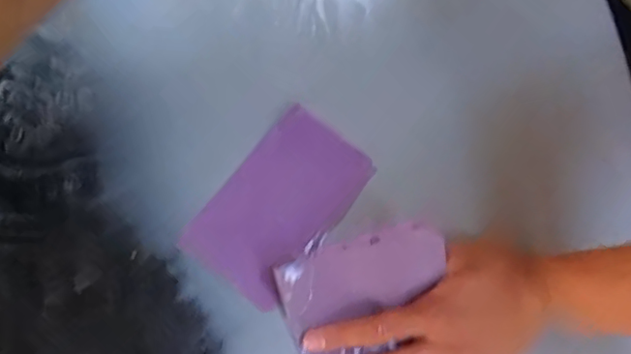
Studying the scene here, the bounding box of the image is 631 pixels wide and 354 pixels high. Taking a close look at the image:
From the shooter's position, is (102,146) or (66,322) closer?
(66,322)

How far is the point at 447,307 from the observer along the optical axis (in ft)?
1.24

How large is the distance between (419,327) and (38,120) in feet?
1.02

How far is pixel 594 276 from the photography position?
0.36 metres

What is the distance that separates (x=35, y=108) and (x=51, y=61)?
0.125ft

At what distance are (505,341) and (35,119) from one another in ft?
1.22

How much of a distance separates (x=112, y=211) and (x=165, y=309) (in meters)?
0.08

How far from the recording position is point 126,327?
37.8cm

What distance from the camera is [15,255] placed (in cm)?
38.4

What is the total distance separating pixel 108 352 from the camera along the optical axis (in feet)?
1.22

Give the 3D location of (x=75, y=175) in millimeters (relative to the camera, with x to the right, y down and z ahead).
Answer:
(-173, -1, 407)

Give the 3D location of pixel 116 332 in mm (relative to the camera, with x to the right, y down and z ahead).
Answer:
(-132, 103, 377)

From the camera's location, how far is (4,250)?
0.38m

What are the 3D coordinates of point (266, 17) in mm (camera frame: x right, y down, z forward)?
(-39, -128, 456)

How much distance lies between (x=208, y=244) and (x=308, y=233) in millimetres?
72

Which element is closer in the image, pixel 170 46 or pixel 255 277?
pixel 255 277

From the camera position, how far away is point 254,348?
0.39 metres

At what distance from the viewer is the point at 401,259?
0.39m

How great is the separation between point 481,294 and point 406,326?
0.05 m

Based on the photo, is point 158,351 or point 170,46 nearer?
point 158,351

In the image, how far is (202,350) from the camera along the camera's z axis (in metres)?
0.38
